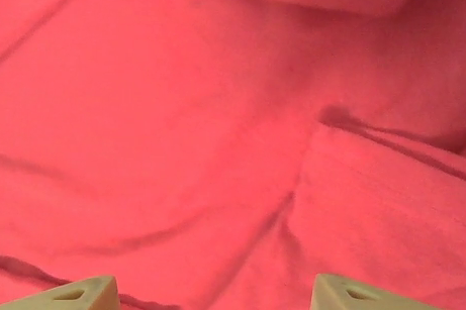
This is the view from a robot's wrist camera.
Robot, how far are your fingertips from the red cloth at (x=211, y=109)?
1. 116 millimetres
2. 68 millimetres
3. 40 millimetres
1.
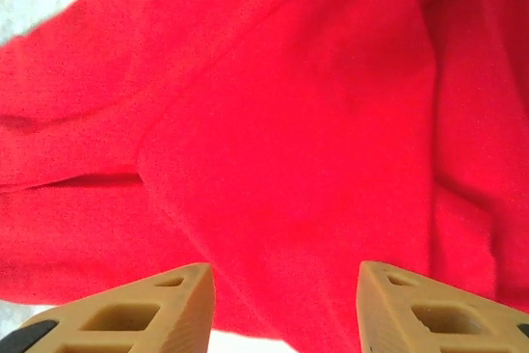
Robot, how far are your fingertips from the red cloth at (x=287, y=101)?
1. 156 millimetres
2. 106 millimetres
2.
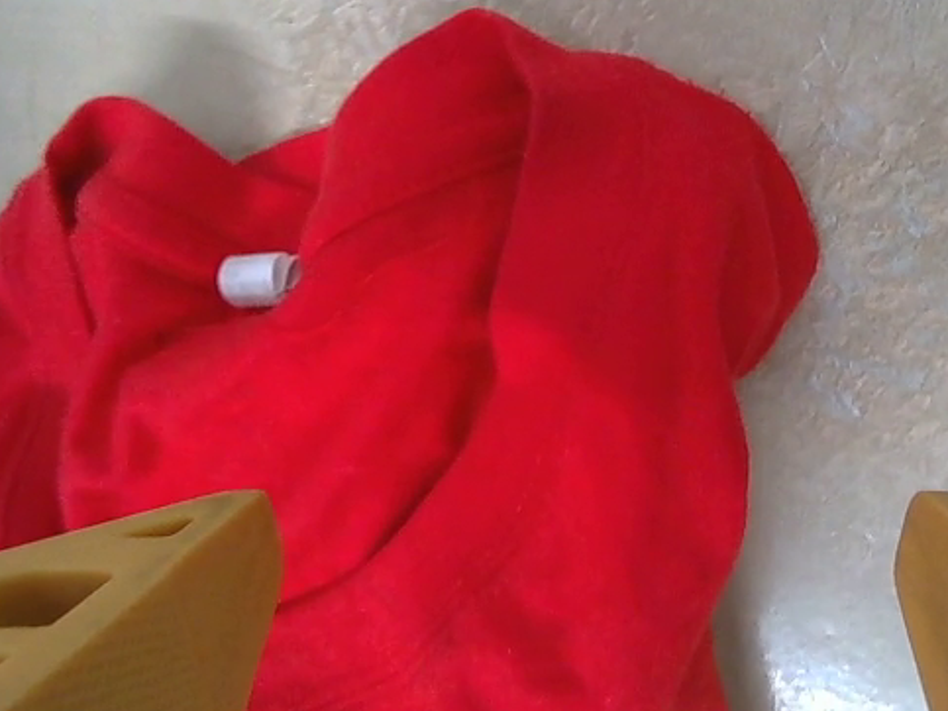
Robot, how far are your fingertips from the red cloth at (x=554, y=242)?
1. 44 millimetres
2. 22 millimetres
1.
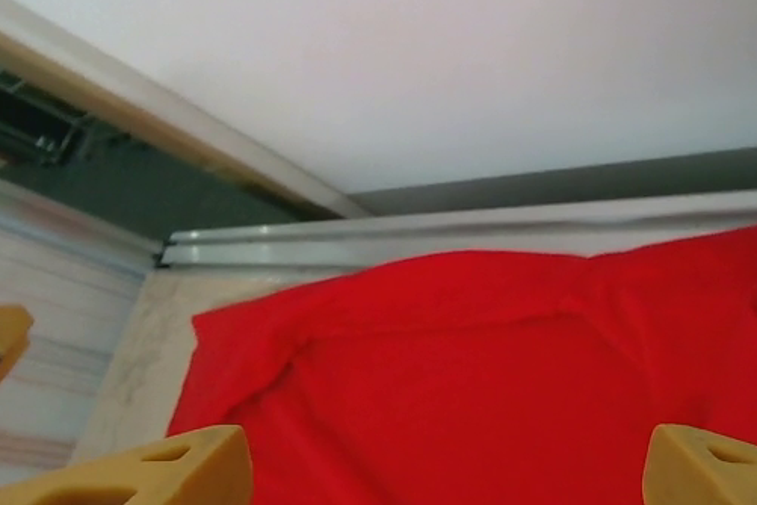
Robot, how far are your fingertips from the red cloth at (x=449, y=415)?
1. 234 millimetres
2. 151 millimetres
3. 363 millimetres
1.
